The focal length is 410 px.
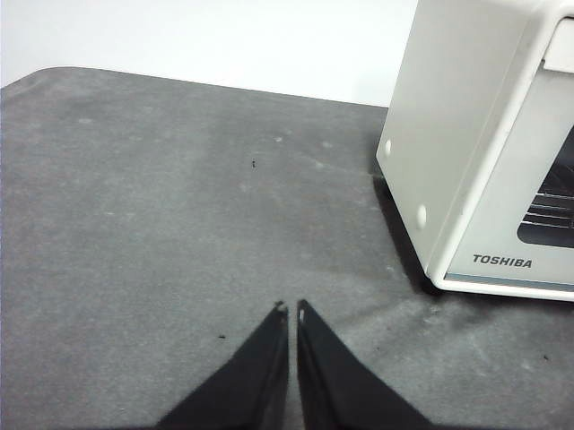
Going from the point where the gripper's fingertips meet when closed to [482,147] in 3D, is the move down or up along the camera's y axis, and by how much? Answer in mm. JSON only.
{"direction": "up", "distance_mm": 68}

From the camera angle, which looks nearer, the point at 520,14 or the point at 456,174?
the point at 520,14

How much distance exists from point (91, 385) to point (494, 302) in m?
0.29

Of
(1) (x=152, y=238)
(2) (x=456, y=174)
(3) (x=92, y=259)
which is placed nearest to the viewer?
(2) (x=456, y=174)

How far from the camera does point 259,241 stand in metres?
0.35

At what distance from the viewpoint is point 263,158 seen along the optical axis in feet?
1.60

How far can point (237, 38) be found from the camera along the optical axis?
0.66 m

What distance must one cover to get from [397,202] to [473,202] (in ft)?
0.40

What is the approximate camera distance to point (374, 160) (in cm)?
52.1

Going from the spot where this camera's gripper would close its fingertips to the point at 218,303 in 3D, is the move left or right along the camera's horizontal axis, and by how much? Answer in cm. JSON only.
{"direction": "left", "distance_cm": 5.3}

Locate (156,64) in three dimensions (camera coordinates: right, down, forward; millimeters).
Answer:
(-228, -253, 681)

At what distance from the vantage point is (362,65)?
2.247ft

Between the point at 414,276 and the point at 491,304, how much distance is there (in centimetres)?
6.0

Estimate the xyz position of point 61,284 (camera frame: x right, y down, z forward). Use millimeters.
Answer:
(-158, 47, 279)

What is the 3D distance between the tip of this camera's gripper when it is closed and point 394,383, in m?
0.15

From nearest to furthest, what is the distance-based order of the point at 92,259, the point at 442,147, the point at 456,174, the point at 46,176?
the point at 456,174
the point at 442,147
the point at 92,259
the point at 46,176

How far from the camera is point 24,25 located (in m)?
0.64

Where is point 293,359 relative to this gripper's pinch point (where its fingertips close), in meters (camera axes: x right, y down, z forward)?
(-0.001, 0.009, -0.014)

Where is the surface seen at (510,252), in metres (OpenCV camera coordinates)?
(0.143, 0.024, 0.270)

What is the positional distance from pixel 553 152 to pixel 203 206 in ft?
0.91

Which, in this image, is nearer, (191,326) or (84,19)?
(191,326)

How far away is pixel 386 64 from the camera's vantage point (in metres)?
0.69

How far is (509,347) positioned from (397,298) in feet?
0.26

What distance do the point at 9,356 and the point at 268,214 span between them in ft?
0.73

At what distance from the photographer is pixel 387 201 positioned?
0.44 m

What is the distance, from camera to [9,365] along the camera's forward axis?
22.5 cm
